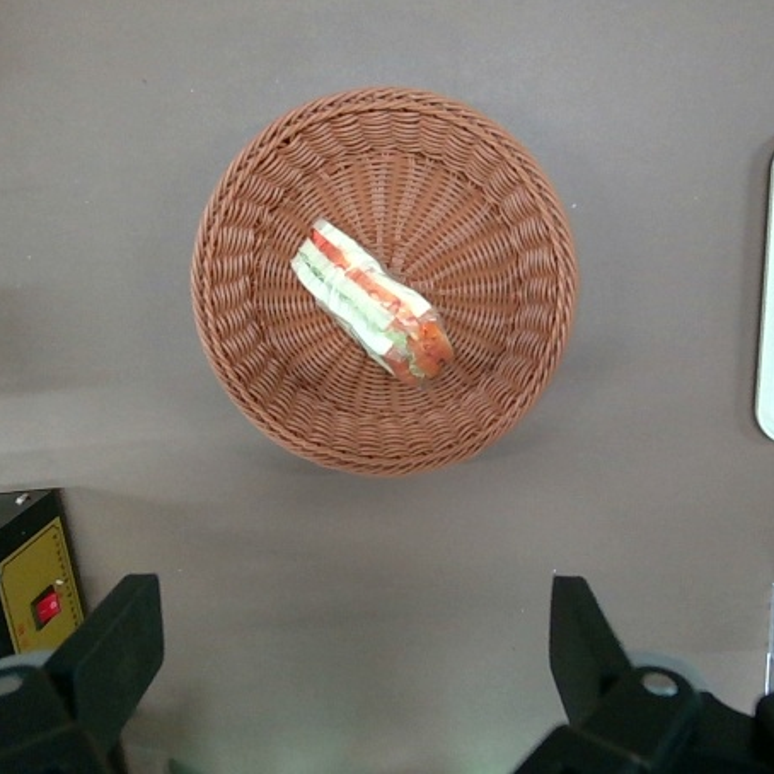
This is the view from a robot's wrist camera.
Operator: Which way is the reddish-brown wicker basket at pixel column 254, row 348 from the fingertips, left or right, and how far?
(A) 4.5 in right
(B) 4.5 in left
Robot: B
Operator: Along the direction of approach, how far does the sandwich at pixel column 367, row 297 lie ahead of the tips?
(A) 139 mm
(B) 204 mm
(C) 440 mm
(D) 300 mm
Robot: D
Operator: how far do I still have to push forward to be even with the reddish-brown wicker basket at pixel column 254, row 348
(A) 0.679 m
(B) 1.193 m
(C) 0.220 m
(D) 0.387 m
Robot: D
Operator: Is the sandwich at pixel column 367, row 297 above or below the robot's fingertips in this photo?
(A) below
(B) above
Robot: B
